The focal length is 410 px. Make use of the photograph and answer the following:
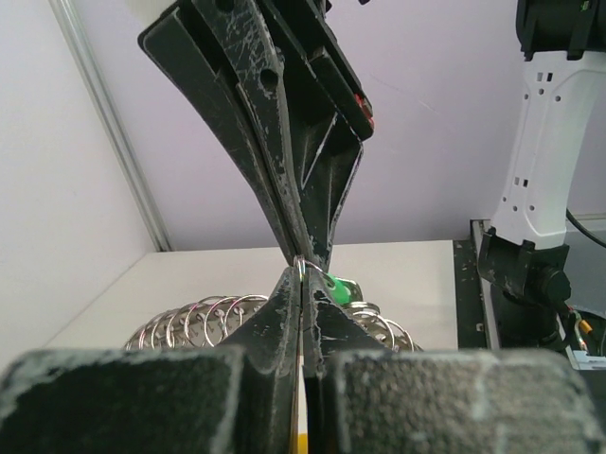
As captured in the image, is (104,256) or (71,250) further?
(104,256)

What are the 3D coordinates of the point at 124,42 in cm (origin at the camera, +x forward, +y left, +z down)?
(81.5, 35.5, -36.9)

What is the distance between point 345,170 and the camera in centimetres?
19.9

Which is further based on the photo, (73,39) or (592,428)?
(73,39)

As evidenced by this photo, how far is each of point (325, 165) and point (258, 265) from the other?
64.9 centimetres

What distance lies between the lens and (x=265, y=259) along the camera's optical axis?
2.760 feet

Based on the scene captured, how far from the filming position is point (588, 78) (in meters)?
0.370

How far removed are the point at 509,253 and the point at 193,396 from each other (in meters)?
0.474

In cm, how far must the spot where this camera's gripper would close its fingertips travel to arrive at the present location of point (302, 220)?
2.5

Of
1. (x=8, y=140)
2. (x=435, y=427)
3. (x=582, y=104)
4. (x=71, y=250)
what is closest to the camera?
(x=435, y=427)

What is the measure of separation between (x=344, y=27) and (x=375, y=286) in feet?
1.452

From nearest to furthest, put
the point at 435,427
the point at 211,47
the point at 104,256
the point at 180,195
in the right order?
the point at 435,427 → the point at 211,47 → the point at 104,256 → the point at 180,195

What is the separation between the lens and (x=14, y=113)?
0.705 m

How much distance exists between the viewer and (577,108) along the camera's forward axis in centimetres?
38.2

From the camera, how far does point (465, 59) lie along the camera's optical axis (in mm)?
669

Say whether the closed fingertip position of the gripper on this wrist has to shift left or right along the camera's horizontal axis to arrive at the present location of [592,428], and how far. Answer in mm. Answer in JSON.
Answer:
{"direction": "right", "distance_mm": 22}

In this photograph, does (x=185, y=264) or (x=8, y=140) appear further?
(x=185, y=264)

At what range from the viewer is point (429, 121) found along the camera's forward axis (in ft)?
2.398

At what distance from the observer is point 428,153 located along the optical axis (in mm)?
758

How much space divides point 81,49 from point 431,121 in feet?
2.299

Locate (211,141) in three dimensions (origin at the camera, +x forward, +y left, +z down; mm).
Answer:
(866, 193, -181)

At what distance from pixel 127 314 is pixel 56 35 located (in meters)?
0.553

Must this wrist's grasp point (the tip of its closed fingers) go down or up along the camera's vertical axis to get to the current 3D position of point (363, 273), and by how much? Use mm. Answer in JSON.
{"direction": "down", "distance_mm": 65}

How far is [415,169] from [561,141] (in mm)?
387

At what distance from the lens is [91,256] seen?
84.3 centimetres

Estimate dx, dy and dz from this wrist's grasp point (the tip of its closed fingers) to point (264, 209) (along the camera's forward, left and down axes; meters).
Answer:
(0.022, 0.016, -0.026)

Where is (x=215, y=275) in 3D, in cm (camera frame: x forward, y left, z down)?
(82.5, 17.6, 9.8)
